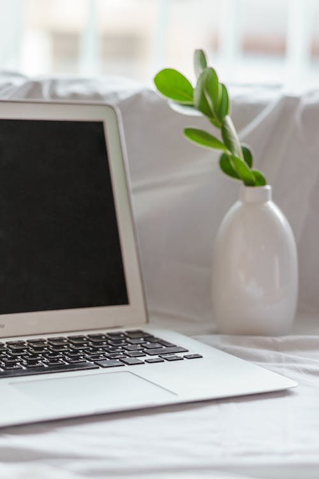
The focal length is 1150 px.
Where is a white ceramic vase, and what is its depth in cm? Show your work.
Location: (254, 268)
Endpoints: (254, 186), (254, 333)
Size in the image = 333 − 186 = 147 px
Real size ≈ 13.7 cm
Distance = focal length × real size ÷ size in the image = 1150 × 13.7 ÷ 147 = 107.2 cm
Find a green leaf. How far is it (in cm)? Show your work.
Location: (202, 97)
Endpoints: (199, 76), (206, 116)
Size in the image = √((206 − 199)² + (116 − 76)²) = 41 px
Real size ≈ 3.7 cm
Distance = focal length × real size ÷ size in the image = 1150 × 3.7 ÷ 41 = 103.8 cm
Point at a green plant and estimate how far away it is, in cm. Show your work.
Location: (215, 113)
Endpoints: (173, 69), (254, 185)
Size in the image = √((254 − 173)² + (185 − 69)²) = 141 px
Real size ≈ 13.2 cm
Distance = focal length × real size ÷ size in the image = 1150 × 13.2 ÷ 141 = 107.7 cm
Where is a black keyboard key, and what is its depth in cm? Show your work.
Location: (166, 350)
Endpoints: (145, 351), (187, 350)
Size in the image = √((187 − 145)² + (351 − 350)²) = 42 px
Real size ≈ 3.6 cm
Distance = focal length × real size ÷ size in the image = 1150 × 3.6 ÷ 42 = 98.6 cm
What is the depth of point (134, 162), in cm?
122.3
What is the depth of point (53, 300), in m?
1.06
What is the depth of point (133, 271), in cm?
110.4
